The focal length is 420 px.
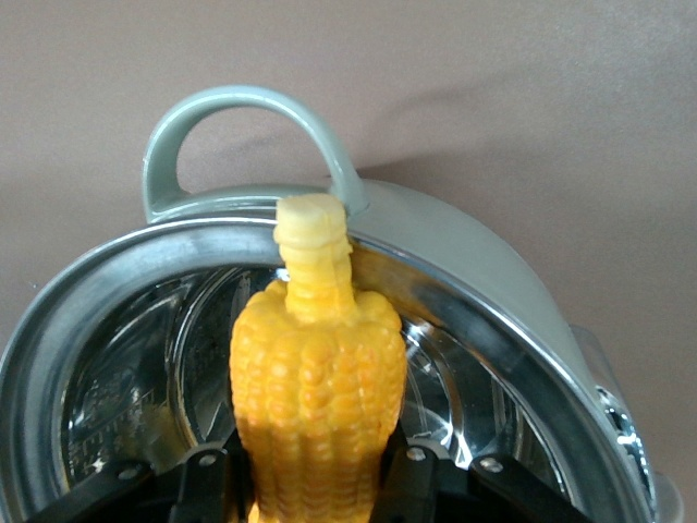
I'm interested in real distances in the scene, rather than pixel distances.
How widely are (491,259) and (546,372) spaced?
5.5cm

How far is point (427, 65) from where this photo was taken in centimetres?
21.5

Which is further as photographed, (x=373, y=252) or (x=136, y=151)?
(x=136, y=151)

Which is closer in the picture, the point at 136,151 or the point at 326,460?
the point at 326,460

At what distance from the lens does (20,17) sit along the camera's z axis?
0.256 meters

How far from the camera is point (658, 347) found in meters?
0.233

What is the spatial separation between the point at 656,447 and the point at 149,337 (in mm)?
290

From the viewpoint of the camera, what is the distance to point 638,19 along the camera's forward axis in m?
0.189

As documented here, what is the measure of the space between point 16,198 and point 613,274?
1.299 feet

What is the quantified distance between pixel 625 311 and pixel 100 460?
0.887ft

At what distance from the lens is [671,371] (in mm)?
235

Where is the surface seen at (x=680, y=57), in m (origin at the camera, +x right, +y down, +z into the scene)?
(0.149, -0.093, 0.190)

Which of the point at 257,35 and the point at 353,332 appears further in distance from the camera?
the point at 257,35

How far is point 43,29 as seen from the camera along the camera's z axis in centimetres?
25.6

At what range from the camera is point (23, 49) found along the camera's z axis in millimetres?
262

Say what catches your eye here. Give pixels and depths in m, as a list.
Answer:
- corn (316, 381): 0.110 m
- pot (511, 327): 0.119 m

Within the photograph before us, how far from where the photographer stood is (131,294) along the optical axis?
152 millimetres

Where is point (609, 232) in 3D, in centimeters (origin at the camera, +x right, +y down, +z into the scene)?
(13.6, -1.6, 22.0)
